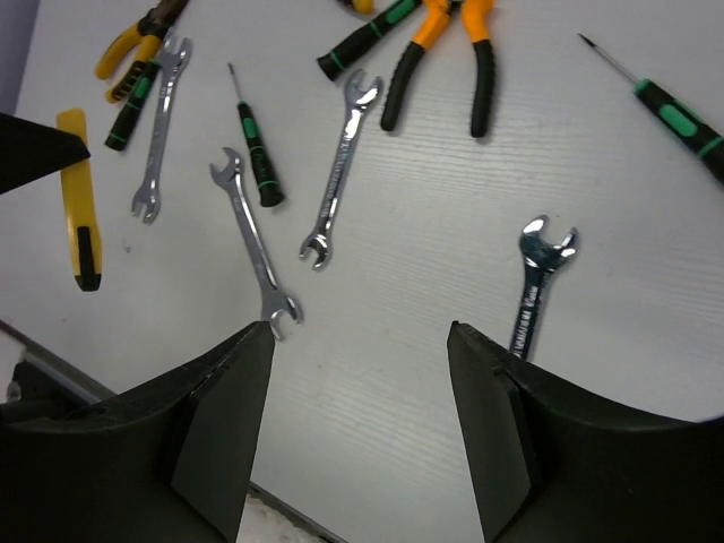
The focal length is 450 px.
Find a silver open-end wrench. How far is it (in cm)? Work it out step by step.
Pixel: (358, 101)
Edges: (313, 249), (362, 90)
Apparent size = √((362 - 313)² + (249 - 90)²) = 166 px
Real size ≈ 12.1 cm
Depth = focal length · real size / apparent size = 450 · 12.1 / 166 = 32.8 cm
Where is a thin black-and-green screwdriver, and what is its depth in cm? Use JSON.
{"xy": [677, 118], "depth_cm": 22.6}
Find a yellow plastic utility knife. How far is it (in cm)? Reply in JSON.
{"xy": [84, 234], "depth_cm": 25.2}
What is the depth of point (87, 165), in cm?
24.8
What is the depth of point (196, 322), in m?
0.38
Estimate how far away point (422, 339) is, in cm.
29.0
